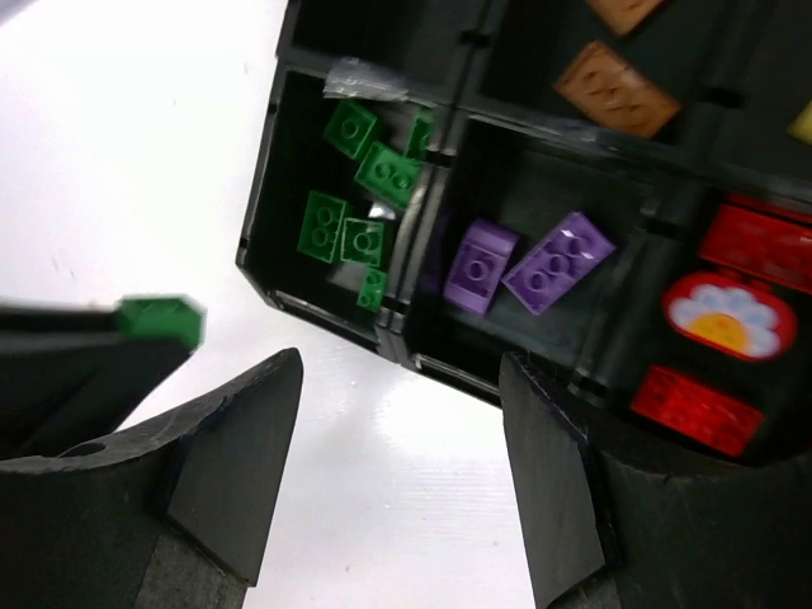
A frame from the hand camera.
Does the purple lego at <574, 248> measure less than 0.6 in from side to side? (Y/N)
N.
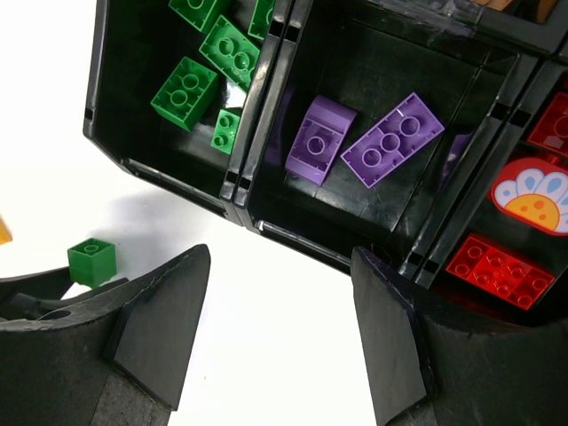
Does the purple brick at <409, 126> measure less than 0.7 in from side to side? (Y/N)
N.
